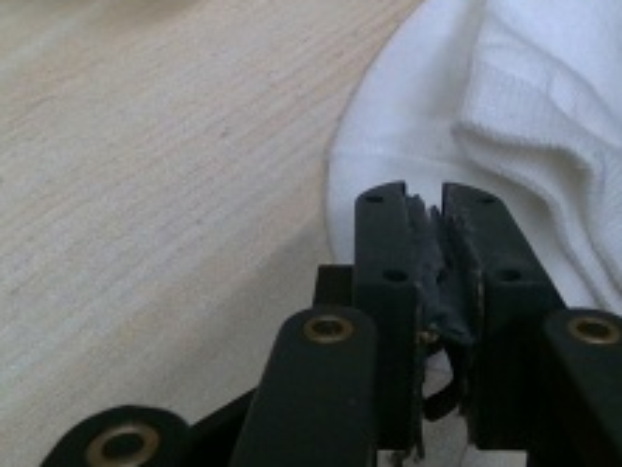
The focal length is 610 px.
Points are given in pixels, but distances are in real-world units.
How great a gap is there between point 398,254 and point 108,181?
0.212 feet

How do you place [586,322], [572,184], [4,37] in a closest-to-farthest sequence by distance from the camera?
[586,322] → [572,184] → [4,37]

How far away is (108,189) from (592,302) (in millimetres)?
92

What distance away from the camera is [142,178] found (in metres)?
0.12

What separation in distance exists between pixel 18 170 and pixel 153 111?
0.087 ft

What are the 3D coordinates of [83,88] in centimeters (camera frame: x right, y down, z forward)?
(-4.5, -2.9, 12.4)

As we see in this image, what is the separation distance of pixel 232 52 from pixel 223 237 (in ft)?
0.14

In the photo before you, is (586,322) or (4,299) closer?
(586,322)

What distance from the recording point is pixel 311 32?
13.4cm

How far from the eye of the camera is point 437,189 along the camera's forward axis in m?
0.11

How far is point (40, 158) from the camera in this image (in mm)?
117

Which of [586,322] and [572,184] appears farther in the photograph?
[572,184]

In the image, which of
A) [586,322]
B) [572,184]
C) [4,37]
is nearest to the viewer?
[586,322]

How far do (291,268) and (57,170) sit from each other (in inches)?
1.84

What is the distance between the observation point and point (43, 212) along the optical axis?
11.4 cm

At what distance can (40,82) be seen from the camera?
123 millimetres

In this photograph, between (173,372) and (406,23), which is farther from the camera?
(406,23)

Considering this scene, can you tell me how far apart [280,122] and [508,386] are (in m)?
0.07

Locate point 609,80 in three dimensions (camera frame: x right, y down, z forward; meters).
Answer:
(0.070, -0.036, 0.135)

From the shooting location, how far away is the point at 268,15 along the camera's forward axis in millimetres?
134

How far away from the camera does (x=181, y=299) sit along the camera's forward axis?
4.33 inches

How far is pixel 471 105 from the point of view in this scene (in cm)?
10.4

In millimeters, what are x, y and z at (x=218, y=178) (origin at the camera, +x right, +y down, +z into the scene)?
(-17, -11, 119)
